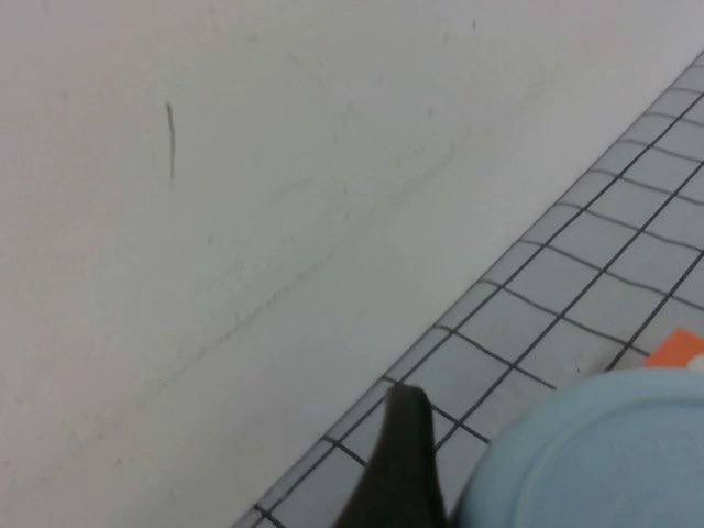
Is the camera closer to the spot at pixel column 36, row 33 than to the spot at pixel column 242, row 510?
yes

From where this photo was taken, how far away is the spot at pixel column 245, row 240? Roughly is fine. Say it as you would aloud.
thirteen inches

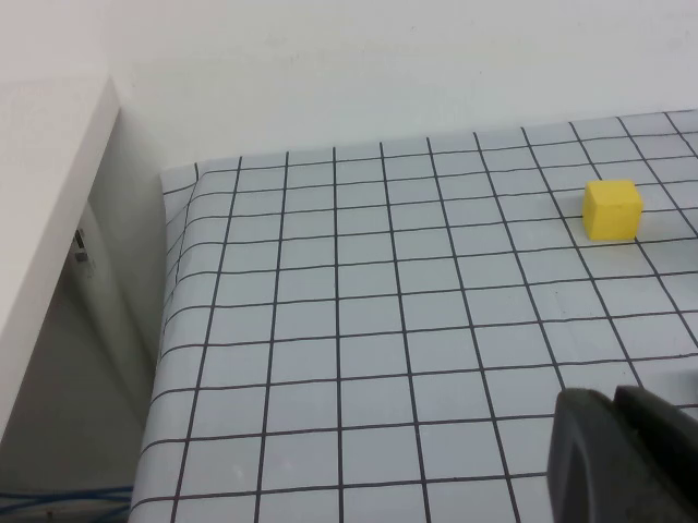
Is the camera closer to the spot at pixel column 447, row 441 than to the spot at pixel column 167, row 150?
yes

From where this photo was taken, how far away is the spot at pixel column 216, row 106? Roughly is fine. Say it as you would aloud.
twenty-eight inches

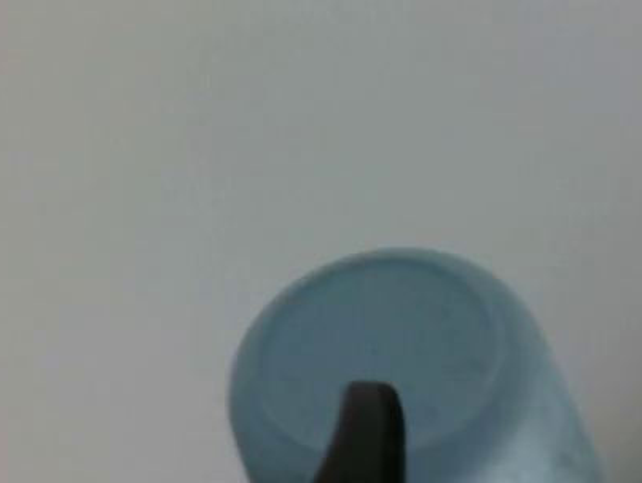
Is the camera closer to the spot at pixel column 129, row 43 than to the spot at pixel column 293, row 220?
yes

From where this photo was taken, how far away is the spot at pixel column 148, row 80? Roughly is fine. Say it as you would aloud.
eleven inches

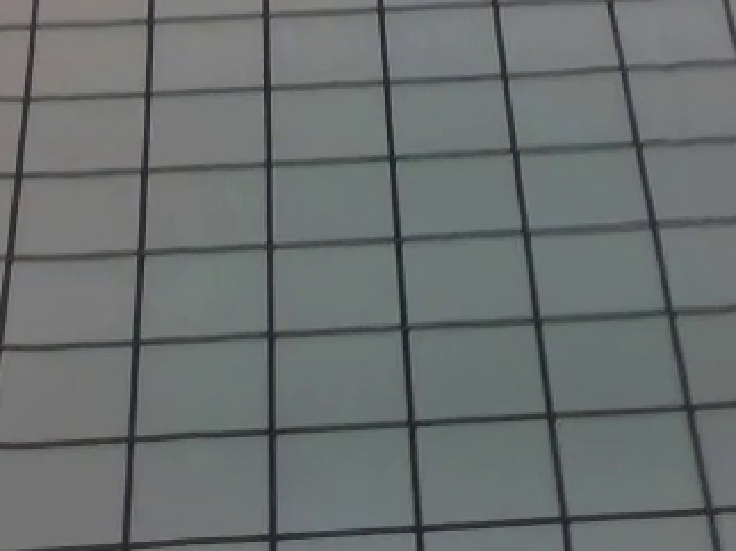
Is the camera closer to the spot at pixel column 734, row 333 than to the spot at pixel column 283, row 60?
yes

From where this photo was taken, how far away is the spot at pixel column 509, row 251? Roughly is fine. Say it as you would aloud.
twenty-two inches

